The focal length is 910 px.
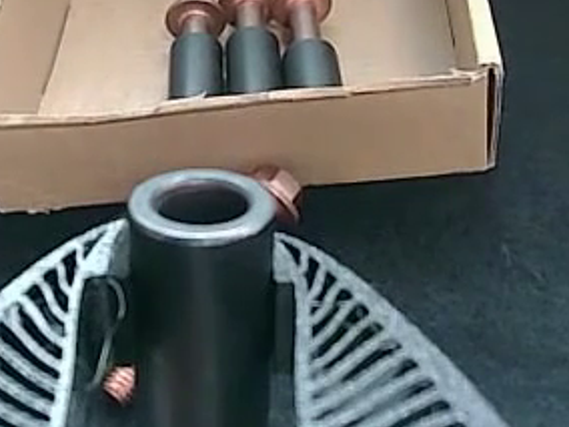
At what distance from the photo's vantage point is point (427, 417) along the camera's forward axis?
0.099 meters

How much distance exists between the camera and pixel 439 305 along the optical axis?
0.245 metres

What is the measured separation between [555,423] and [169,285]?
134mm

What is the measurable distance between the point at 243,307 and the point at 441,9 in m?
0.206

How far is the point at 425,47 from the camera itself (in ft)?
0.959

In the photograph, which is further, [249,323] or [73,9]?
[73,9]

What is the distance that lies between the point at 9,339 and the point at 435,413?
48 millimetres

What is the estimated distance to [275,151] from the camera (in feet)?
0.818

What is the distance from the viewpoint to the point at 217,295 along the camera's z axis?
0.118 metres

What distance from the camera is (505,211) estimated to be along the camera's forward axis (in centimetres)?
25.9

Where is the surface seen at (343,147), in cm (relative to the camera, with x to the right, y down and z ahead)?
(1.6, -1.8, 24.7)

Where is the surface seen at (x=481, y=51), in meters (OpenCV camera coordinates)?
(0.049, -0.040, 0.227)

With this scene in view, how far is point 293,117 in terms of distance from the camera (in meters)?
0.238

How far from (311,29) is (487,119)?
75 millimetres

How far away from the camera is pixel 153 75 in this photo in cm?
30.2

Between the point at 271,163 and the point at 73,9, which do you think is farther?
the point at 73,9

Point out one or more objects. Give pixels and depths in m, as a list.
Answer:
- dark sleeve (203, 329): 0.120 m
- cardboard box (211, 149): 0.249 m

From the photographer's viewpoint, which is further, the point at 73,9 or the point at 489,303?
the point at 73,9
